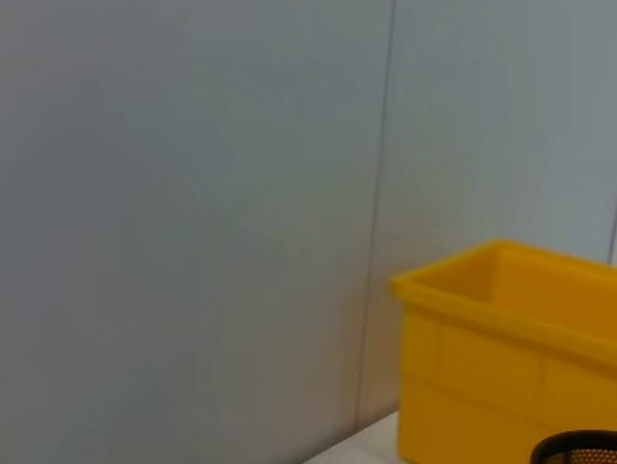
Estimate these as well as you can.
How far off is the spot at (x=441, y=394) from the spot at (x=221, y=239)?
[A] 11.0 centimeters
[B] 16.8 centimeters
B

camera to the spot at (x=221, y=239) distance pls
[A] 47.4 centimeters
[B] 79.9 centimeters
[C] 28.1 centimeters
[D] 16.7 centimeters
A

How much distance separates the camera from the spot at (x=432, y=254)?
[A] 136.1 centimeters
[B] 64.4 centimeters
B

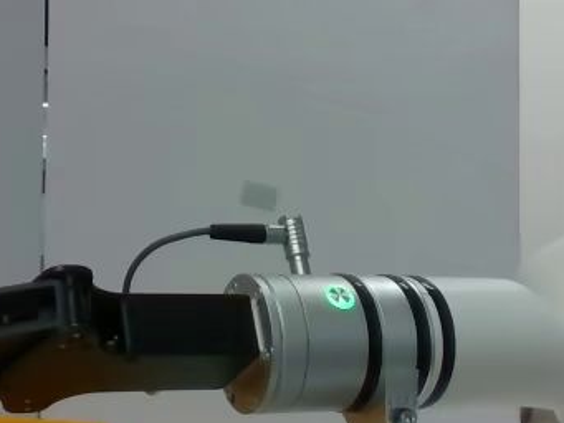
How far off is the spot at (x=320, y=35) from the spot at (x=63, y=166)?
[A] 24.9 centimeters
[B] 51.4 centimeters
A

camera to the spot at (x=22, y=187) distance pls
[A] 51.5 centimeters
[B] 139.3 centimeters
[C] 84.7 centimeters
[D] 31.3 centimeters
C

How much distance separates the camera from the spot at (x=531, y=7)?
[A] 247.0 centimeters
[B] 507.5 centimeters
A

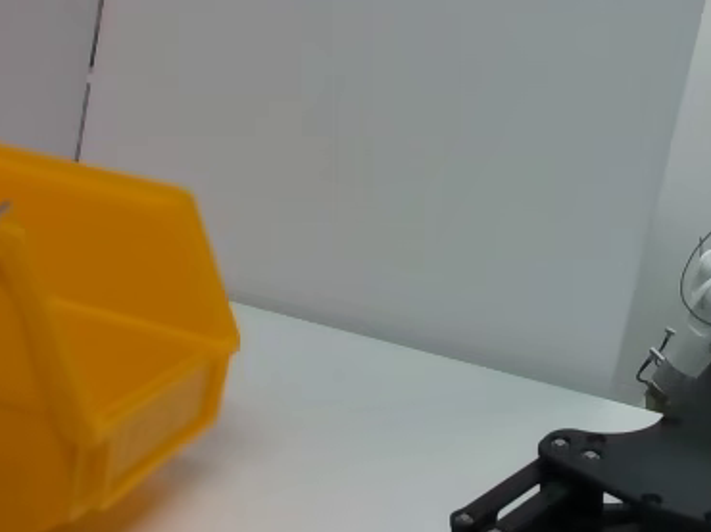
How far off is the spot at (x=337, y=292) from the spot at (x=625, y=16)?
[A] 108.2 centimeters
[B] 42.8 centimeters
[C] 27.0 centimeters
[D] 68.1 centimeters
C

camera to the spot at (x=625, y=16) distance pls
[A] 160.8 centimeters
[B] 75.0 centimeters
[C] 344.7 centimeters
B

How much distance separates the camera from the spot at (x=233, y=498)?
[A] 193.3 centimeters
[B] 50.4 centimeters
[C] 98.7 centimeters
B

